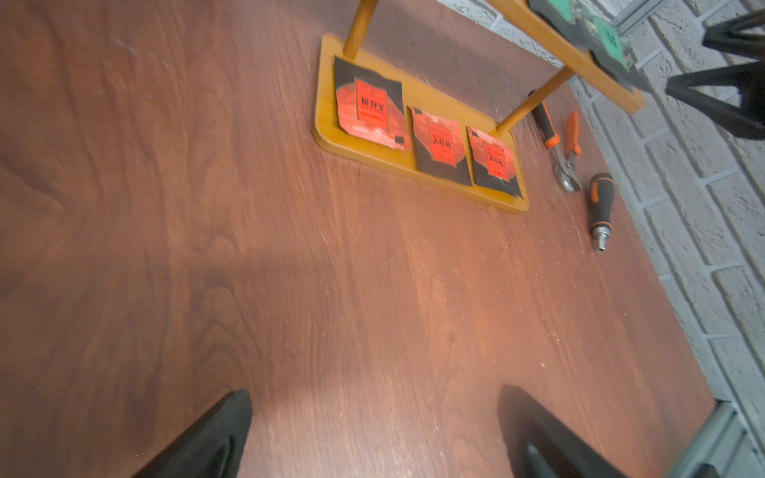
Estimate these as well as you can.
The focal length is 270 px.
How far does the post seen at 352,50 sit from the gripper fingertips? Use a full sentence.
The straight-line distance between the gripper tips and the post seen at 352,50 is 314 millimetres.
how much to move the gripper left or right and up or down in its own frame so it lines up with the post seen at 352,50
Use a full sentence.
To line the gripper up with the post seen at 352,50 in its own frame, it should move 26 millimetres left and 134 millimetres up.
